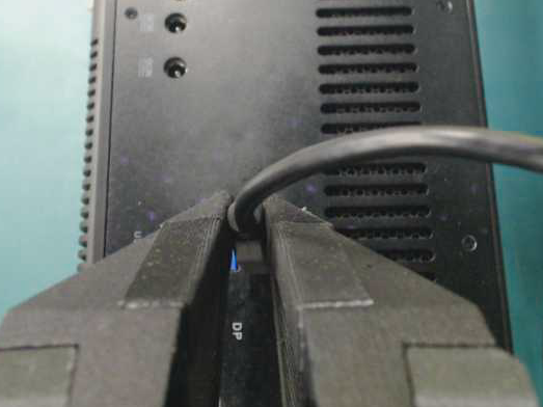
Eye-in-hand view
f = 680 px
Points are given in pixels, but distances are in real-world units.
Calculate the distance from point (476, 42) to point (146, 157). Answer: Somewhere around 10.2 centimetres.
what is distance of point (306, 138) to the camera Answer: 19.1 centimetres.
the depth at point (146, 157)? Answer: Close to 18.9 centimetres.
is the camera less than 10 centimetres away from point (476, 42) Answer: nope
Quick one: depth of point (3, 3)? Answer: Point (3, 3) sits about 38.9 centimetres away.
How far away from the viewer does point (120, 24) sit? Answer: It's roughly 19.7 centimetres from the lens.
